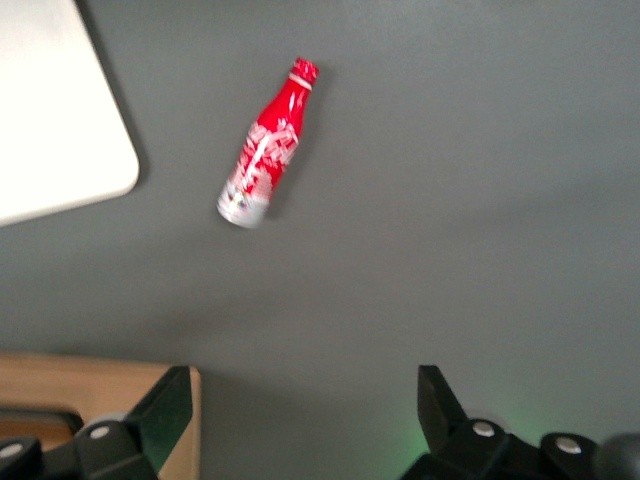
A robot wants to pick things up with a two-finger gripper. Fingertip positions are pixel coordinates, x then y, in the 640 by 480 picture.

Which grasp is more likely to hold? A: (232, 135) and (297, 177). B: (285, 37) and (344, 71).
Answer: A

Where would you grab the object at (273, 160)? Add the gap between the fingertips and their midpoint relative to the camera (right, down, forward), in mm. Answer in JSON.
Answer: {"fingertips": [[241, 130], [300, 160]], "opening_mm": 72, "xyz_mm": [-59, -105, 427]}

